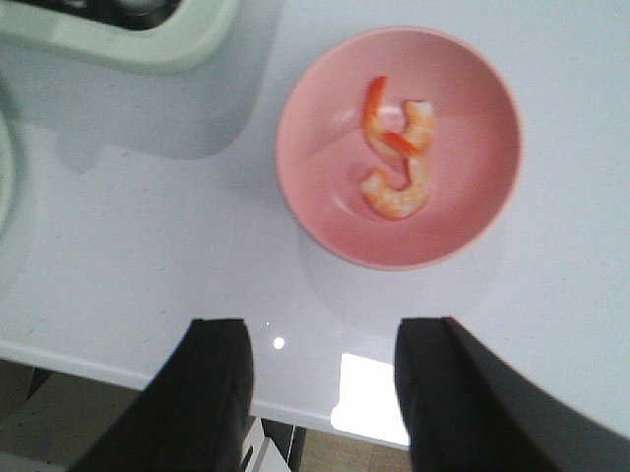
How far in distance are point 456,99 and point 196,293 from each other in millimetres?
207

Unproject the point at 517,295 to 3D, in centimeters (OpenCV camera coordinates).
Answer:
(13.5, 4.6, 32.0)

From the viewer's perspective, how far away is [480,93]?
0.285 meters

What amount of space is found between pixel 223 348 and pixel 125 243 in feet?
0.813

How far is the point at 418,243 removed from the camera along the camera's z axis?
286mm

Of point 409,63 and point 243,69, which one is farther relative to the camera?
point 243,69

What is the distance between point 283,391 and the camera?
315 mm

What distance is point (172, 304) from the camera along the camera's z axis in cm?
32.0

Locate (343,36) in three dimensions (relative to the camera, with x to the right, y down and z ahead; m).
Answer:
(0.021, -0.130, 0.338)

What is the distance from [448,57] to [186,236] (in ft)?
0.649

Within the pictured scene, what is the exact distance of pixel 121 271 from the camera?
0.322 m

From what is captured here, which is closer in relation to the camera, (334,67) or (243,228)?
(334,67)

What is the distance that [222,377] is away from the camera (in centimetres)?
9.0

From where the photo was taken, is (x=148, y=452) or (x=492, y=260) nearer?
(x=148, y=452)

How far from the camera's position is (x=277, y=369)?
31.6 centimetres

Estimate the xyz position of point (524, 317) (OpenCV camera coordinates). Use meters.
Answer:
(0.139, 0.060, 0.319)

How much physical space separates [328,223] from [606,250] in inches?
7.45

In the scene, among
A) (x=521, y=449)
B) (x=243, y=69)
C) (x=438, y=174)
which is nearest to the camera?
(x=521, y=449)

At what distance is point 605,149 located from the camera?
12.96 inches

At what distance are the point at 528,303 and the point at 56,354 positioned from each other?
0.309m

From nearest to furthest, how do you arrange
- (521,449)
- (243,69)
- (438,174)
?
(521,449), (438,174), (243,69)

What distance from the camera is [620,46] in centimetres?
33.6

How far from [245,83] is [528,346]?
0.257 m
